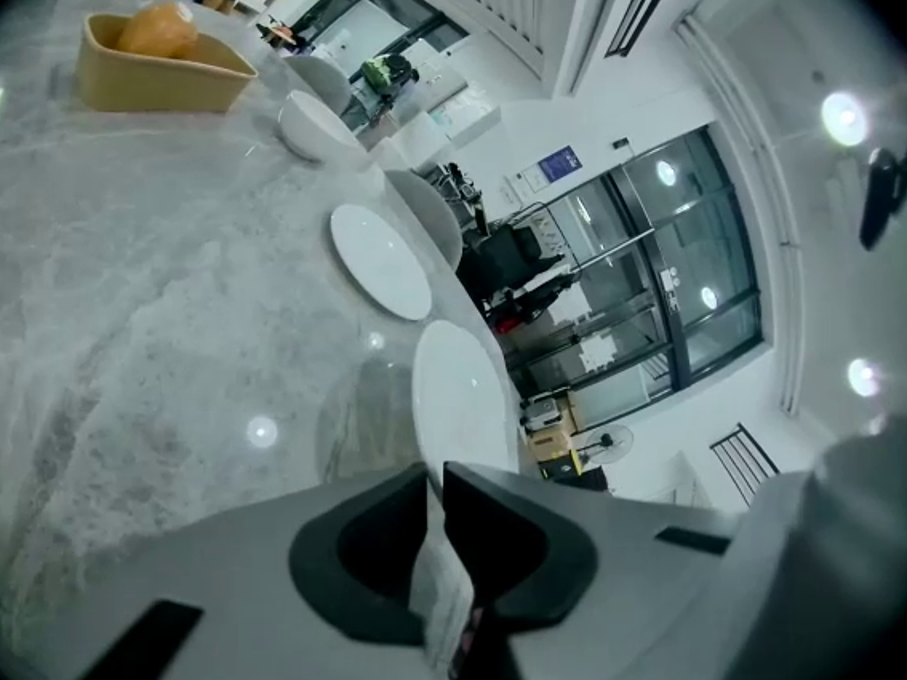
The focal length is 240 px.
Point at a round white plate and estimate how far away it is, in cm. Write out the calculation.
Pixel: (375, 253)
Edges: (335, 210), (427, 312)
Span in pixels = √((427 − 335)² + (312 − 210)²) = 137 px
True span ≈ 14.7 cm
Distance = focal length × true span / span in pixels = 240 × 14.7 / 137 = 25.8 cm
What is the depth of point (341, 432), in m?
0.132
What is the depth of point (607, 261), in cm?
257.6
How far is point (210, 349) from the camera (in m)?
0.090
